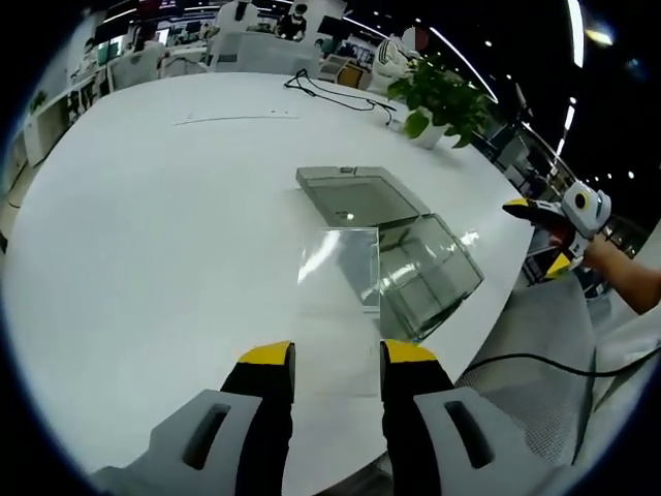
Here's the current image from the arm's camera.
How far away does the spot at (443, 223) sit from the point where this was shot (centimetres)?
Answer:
It's 27.3cm away.
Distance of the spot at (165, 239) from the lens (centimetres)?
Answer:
The camera is 17.1cm from the spot at (165, 239).
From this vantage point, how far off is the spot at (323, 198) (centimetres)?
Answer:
Estimated at 24.2cm.
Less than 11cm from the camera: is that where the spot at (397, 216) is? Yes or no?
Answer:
no
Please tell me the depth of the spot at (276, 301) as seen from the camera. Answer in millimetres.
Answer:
It's roughly 181mm from the lens.
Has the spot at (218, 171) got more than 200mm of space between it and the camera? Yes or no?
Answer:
yes
